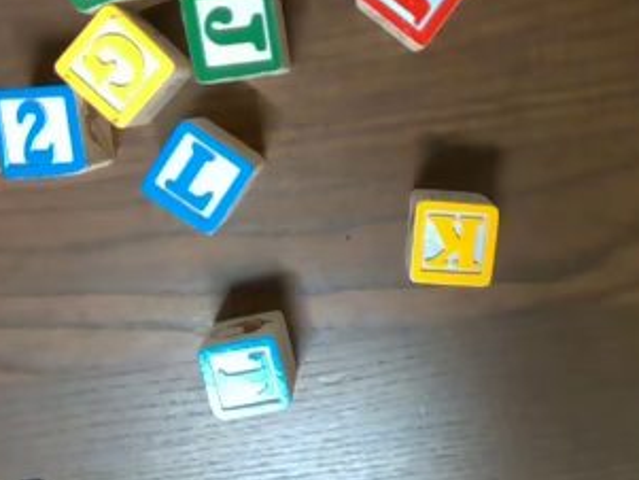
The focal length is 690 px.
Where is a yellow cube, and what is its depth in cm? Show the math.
Position in the image: (126, 69)
Opposite edges: (91, 105), (153, 33)
Span in pixels = √((153 - 91)² + (105 - 33)²) = 95 px
True span ≈ 3.3 cm
Distance = focal length · true span / span in pixels = 690 · 3.3 / 95 = 24.0 cm
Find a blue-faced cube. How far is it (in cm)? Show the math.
Position in the image: (249, 364)
Opposite edges: (239, 320), (257, 412)
Span in pixels = √((257 - 239)² + (412 - 320)²) = 94 px
True span ≈ 3.6 cm
Distance = focal length · true span / span in pixels = 690 · 3.6 / 94 = 26.4 cm
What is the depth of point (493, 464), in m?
0.31
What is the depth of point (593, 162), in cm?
27.6
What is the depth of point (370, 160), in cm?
27.2
